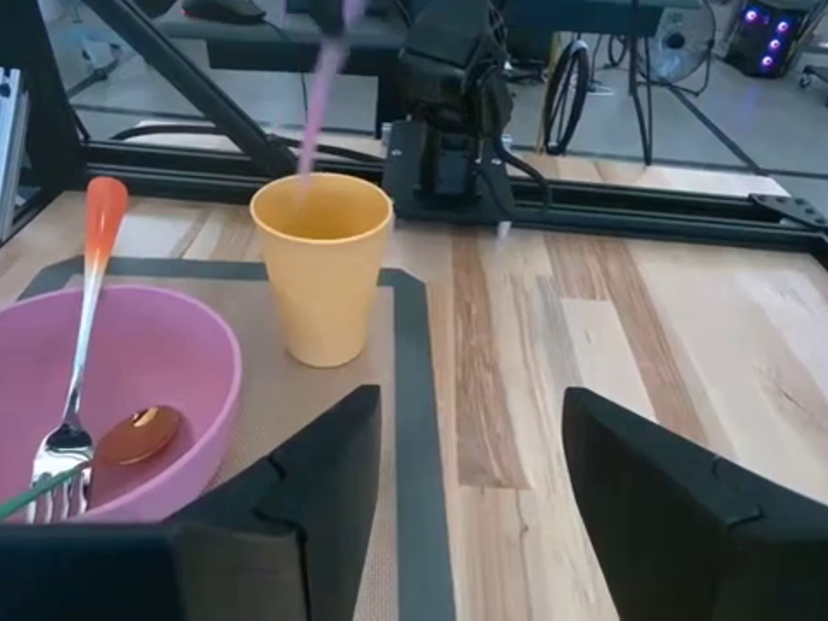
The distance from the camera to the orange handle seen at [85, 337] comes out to 285 millimetres.
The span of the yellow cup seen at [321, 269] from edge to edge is 69 millimetres.
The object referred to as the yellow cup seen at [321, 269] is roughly 116 millimetres long.
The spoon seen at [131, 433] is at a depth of 296 millimetres.
